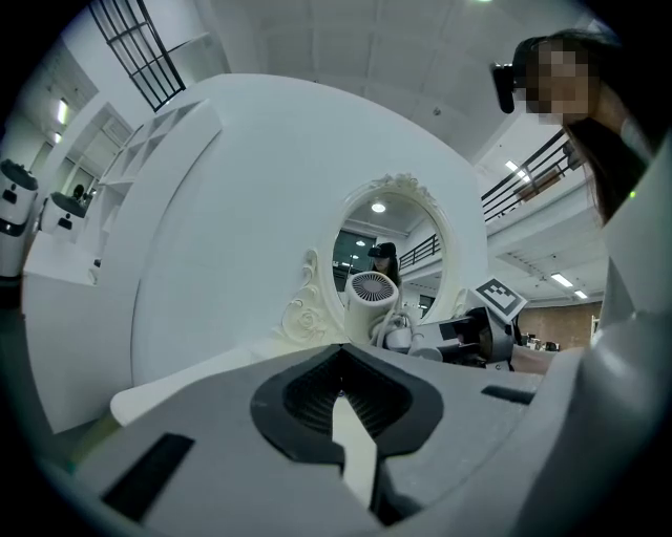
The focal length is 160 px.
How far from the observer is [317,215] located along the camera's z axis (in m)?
0.592

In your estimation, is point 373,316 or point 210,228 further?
point 210,228

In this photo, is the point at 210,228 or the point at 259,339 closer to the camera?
the point at 259,339

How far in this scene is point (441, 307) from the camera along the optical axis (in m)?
0.525

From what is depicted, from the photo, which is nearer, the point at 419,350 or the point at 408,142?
the point at 419,350

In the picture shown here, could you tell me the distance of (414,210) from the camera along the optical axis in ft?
2.174

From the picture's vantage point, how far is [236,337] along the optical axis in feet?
1.597

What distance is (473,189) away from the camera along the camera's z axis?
70.7 cm

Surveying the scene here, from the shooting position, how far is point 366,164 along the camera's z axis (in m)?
0.663

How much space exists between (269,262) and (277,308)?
6.65 inches

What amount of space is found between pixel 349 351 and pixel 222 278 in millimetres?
625

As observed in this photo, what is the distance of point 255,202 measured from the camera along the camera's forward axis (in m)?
0.597

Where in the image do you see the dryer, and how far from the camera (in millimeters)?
(370, 292), 204 millimeters

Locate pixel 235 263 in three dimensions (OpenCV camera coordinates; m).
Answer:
(-0.388, -0.016, 0.542)

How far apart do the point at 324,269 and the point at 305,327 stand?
19.9cm

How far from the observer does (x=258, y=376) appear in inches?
2.48

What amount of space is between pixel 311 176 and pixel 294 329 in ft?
2.024

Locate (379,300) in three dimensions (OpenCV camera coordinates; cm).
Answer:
(5.2, 4.1, 19.3)
